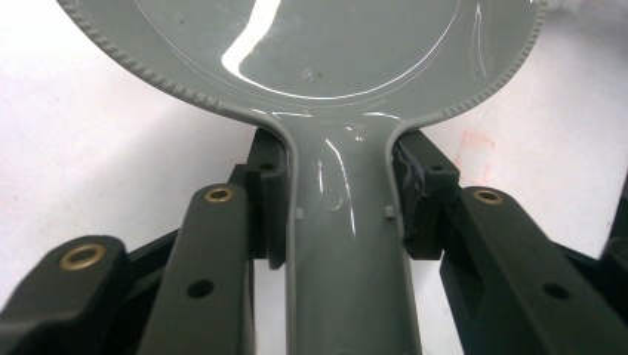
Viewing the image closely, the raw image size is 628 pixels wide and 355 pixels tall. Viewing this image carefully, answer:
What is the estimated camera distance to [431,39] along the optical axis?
0.136m

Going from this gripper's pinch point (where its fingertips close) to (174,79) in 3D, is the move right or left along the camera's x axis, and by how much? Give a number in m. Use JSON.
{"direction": "left", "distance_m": 0.046}

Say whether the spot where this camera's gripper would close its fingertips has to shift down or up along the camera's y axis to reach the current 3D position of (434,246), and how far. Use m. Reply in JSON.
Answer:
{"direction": "down", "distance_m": 0.024}

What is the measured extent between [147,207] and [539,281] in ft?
0.632

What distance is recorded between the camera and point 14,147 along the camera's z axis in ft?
0.652

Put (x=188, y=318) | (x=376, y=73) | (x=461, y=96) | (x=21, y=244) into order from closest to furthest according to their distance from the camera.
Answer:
(x=188, y=318) → (x=461, y=96) → (x=376, y=73) → (x=21, y=244)

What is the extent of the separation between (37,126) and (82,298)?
218 mm

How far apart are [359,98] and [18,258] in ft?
0.632

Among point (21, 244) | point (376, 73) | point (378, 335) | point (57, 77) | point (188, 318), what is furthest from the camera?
point (57, 77)

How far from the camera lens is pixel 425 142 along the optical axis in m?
0.097

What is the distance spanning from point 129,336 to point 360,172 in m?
0.071

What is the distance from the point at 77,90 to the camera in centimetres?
22.5

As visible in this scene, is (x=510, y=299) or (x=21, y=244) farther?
(x=21, y=244)

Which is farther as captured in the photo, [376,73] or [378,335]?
[376,73]

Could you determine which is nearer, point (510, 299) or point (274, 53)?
point (510, 299)

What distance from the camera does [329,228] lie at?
3.63 inches

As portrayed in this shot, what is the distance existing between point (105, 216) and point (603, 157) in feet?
1.162

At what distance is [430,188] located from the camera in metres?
0.082

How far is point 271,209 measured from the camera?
8.4cm

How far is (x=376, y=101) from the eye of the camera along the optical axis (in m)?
0.123

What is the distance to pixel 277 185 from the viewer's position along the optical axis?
0.270ft

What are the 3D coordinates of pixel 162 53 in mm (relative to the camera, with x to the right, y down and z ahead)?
(-50, -40, 104)

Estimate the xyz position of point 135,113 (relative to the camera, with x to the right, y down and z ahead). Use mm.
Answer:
(-123, -45, 221)

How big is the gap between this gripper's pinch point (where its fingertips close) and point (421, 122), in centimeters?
3.3

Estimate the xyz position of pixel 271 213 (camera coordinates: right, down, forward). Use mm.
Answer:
(-11, 9, 84)

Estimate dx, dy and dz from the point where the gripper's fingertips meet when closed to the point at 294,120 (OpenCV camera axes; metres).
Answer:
(-0.012, -0.015, 0.001)

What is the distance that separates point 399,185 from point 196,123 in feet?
0.562
